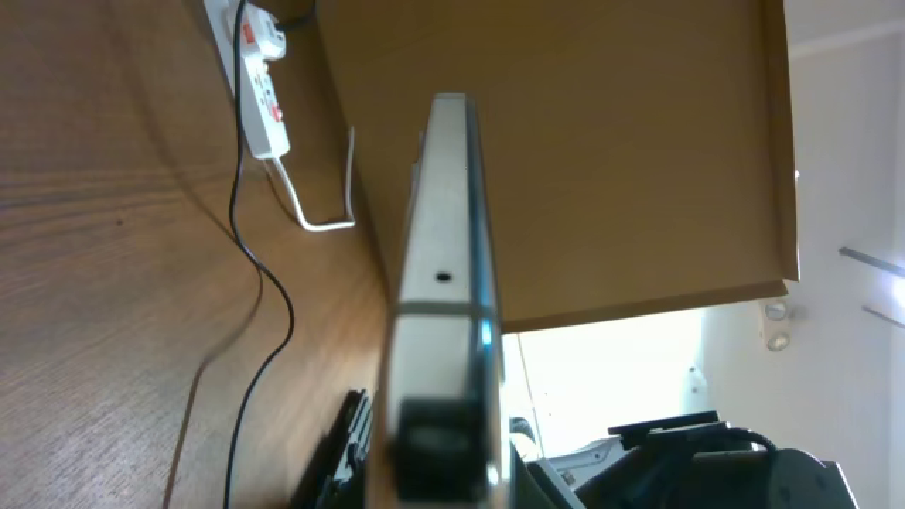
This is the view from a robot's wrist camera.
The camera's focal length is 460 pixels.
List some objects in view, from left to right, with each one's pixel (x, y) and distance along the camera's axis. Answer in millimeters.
1. white power strip: [265, 129]; 503 mm
2. brown cardboard box: [638, 157]; 844 mm

